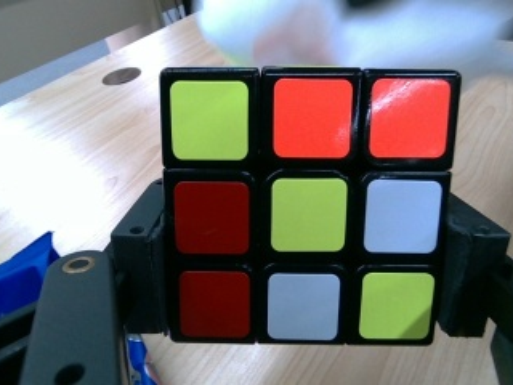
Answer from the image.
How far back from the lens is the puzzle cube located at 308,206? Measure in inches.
3.1 in.
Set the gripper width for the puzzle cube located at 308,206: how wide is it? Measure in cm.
6.3 cm.
